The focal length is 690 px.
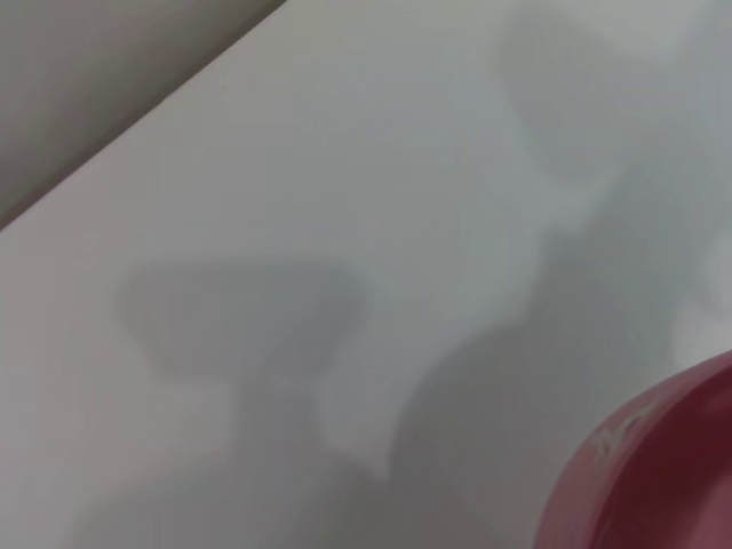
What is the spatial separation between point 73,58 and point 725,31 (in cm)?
31.4

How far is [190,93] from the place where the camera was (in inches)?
13.25

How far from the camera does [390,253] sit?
12.00 inches

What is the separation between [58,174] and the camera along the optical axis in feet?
1.164

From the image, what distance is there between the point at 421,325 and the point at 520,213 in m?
0.070

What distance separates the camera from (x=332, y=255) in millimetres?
304

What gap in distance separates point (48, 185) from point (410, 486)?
23.3 cm

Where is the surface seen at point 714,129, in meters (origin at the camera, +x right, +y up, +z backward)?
(0.166, 0.069, -0.329)

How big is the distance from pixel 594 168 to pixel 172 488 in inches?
8.96

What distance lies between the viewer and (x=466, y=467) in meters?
0.271

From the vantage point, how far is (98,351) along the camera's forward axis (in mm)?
289

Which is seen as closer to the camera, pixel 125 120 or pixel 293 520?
pixel 293 520

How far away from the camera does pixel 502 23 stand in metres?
0.352

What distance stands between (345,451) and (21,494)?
0.408 ft

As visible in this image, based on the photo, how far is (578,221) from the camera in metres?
0.311

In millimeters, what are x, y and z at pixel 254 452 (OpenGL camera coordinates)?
(-41, -68, -273)

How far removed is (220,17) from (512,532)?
0.284 m

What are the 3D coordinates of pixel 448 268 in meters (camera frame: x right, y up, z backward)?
(0.039, 0.004, -0.302)

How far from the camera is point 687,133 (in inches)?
12.90
